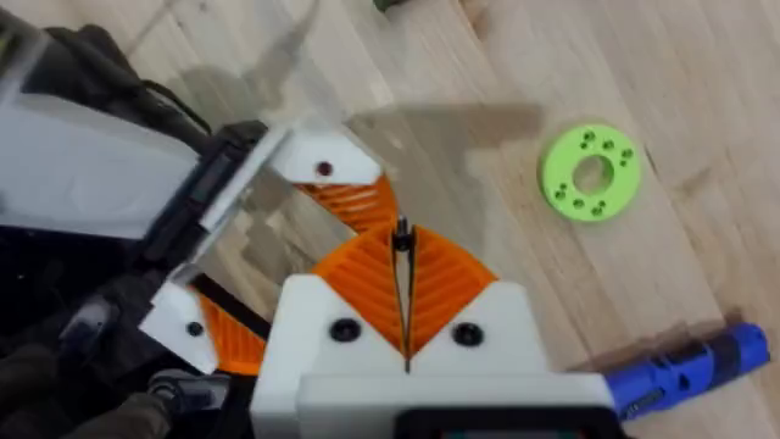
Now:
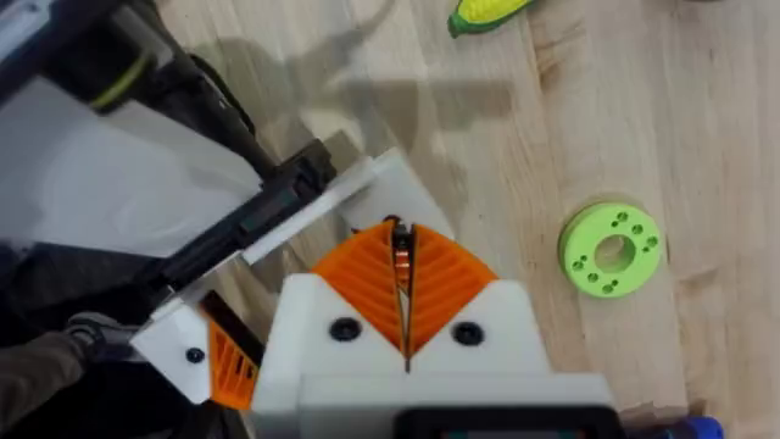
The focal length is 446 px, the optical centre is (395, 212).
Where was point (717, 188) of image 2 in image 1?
[682, 86]
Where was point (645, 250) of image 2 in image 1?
[623, 164]
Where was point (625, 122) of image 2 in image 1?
[569, 46]
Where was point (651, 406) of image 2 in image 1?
[683, 326]
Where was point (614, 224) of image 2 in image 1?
[584, 146]
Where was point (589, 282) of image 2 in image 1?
[576, 209]
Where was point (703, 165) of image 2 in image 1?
[661, 67]
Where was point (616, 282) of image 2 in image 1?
[603, 202]
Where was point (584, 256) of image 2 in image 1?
[563, 184]
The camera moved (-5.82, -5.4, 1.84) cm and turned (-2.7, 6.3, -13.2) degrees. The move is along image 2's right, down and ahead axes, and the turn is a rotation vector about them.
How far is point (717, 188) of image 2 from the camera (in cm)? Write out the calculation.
In image 1: (682, 86)
Lens distortion: small
Corrected for the turn = (682, 86) rotated by (2.7, -6.3, 13.2) degrees = (642, 132)
Shift in x = 642 - 717 = -75 px
Pixels from centre = 642 - 395 = 247 px
Depth = (focal length * move right - pixels from centre * move ahead) / shift = (446 * (-5.82) - 247 * 1.84) / (-75) = (-2595.72 - 454.48) / (-75) = -3050.2 / (-75) = 40.7 cm
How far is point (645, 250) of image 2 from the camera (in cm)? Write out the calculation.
In image 1: (623, 164)
Lens distortion: small
Corrected for the turn = (623, 164) rotated by (2.7, -6.3, 13.2) degrees = (572, 191)
Shift in x = 572 - 645 = -73 px
Pixels from centre = 572 - 395 = 177 px
Depth = (focal length * move right - pixels from centre * move ahead) / shift = (446 * (-5.82) - 177 * 1.84) / (-73) = (-2595.72 - 325.68) / (-73) = -2921.4 / (-73) = 40.0 cm
